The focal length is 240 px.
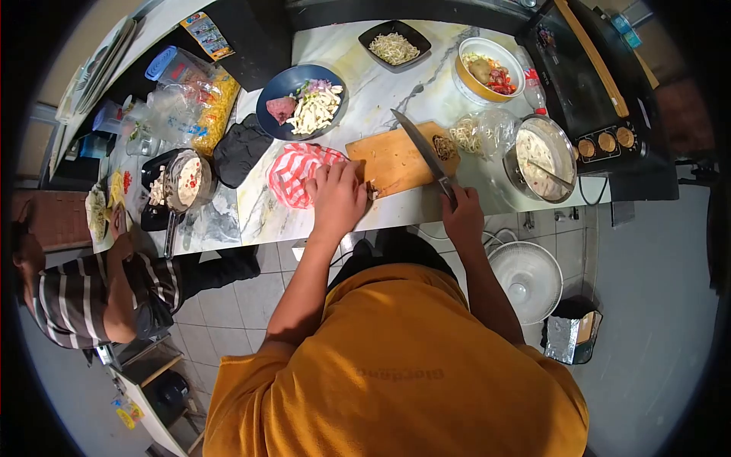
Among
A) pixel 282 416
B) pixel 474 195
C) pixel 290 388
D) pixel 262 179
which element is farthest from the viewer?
pixel 262 179

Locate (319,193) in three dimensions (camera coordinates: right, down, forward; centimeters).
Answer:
(-8.4, -7.2, 39.2)

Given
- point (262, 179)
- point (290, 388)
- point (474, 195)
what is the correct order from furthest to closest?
1. point (262, 179)
2. point (474, 195)
3. point (290, 388)

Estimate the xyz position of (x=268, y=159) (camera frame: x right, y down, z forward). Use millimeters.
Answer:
(-232, -176, 484)

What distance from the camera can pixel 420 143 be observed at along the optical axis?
472 mm

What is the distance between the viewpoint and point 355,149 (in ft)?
1.552

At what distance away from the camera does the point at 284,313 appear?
355 mm

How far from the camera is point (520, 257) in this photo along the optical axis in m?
1.035

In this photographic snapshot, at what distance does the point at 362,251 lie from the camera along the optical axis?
56.75 inches

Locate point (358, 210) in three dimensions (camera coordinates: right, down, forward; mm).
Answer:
(-17, -44, 398)

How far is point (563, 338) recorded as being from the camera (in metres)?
1.174

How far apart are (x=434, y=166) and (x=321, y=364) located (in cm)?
42.6

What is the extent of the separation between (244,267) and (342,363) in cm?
130.2

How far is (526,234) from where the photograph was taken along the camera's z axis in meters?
1.393

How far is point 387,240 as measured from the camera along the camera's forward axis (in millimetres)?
1335

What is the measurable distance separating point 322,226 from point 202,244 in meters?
0.383

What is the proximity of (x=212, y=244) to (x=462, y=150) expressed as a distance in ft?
2.143

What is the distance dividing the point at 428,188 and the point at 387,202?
0.093m

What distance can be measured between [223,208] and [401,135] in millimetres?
453

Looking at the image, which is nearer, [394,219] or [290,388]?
[290,388]

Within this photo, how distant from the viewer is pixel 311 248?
37.7 centimetres

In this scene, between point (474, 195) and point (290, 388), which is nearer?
point (290, 388)
